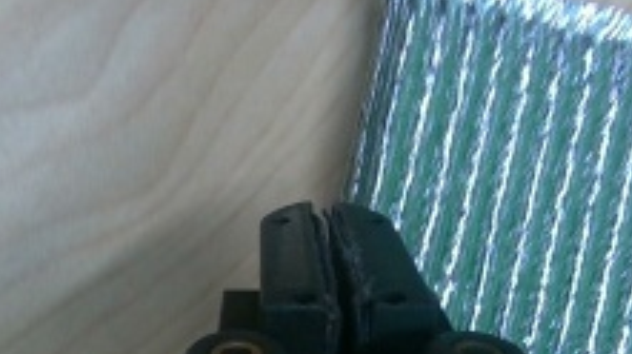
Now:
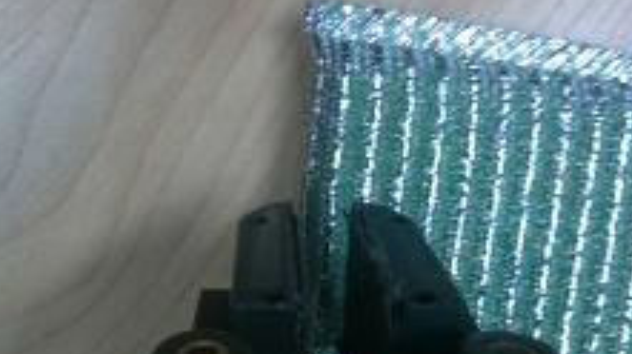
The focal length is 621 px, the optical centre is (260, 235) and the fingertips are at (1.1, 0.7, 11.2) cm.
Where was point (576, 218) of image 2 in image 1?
[613, 207]
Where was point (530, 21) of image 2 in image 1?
out of view
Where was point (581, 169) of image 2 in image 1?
[622, 157]
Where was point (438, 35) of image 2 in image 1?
out of view
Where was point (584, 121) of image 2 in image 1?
[630, 100]
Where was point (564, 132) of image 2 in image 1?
[609, 113]
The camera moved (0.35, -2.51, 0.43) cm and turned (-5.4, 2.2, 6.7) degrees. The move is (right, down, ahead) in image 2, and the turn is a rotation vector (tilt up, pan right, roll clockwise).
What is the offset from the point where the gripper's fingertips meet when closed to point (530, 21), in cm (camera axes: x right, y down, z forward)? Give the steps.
In image 1: out of view, so can't triangulate
Depth by eye ≈ 13.1 cm
Right of the camera = (x - centre x) * depth / focal length = (530 - 260) * 13.1 / 621 = 5.7 cm
Down from the camera = (y - centre y) * depth / focal length = (21 - 235) * 13.1 / 621 = -4.5 cm
Offset = (right, down, depth) - fingertips = (5.7, -4.5, 13.1) - (1.1, 0.7, 11.2) = (4.6, -5.2, 1.9) cm
Between the fingers? no
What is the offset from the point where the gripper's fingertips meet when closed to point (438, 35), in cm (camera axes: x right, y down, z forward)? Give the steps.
In image 1: out of view, so can't triangulate
Depth by eye ≈ 10.7 cm
Right of the camera = (x - centre x) * depth / focal length = (438 - 260) * 10.7 / 621 = 3.1 cm
Down from the camera = (y - centre y) * depth / focal length = (35 - 235) * 10.7 / 621 = -3.4 cm
Offset = (right, down, depth) - fingertips = (3.1, -3.4, 10.7) - (1.1, 0.7, 11.2) = (2.0, -4.1, -0.5) cm
Between the fingers? no
